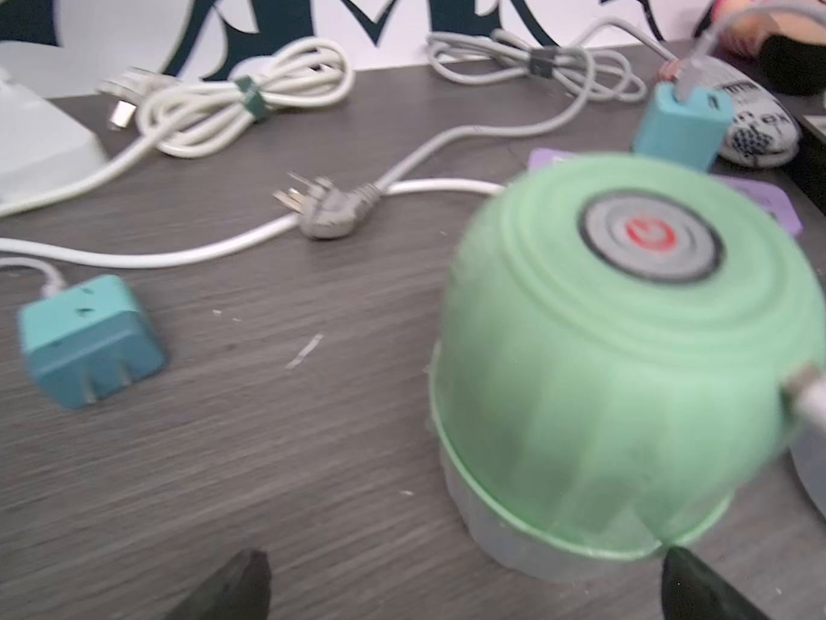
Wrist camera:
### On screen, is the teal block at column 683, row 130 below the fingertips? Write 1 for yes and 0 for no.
0.

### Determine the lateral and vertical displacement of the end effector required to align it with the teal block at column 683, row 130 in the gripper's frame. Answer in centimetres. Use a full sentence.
To center the teal block at column 683, row 130 on the tool axis, the gripper moves 12.2 centimetres right and 8.6 centimetres up.

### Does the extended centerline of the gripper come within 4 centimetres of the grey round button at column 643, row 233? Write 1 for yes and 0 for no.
0

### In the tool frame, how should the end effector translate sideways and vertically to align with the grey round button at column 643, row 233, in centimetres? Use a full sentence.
To line the gripper up with the grey round button at column 643, row 233 in its own frame, it should move 3.8 centimetres right and 7.0 centimetres up.

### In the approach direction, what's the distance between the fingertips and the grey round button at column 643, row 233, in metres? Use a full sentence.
Projected onto the approach axis, the distance from the fingertips to the grey round button at column 643, row 233 comes to 0.021 metres.

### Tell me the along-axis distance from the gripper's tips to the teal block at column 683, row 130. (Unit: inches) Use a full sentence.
To be level with the teal block at column 683, row 130, the gripper must still advance 7.0 inches.

